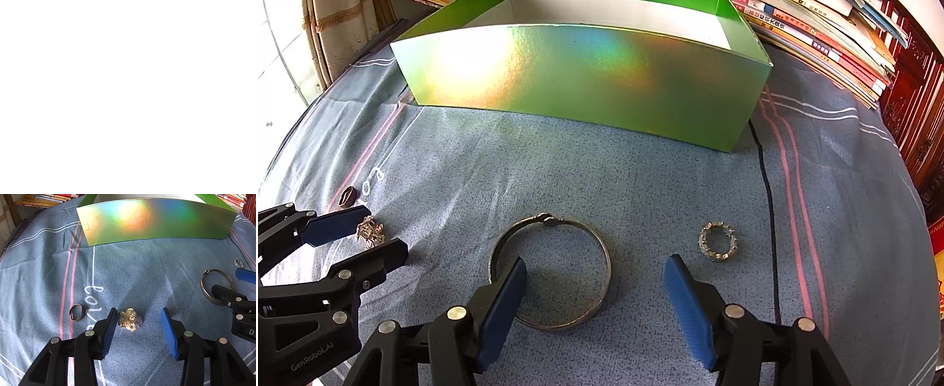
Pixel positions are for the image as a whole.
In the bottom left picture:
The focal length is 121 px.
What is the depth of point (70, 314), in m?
0.12
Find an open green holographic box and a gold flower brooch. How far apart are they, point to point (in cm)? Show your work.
Open green holographic box: at (154, 220), depth ~ 15.8 cm
Gold flower brooch: at (129, 319), depth ~ 11.8 cm
Gap across the image ~ 13.0 cm
Depth gap = 15.8 - 11.8 = 4.0 cm
Distance = sqrt(gap across the image**2 + depth gap**2) = sqrt(13.0**2 + 4.0**2) = 13.6 cm
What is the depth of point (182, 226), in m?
0.17
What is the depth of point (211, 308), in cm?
12.8
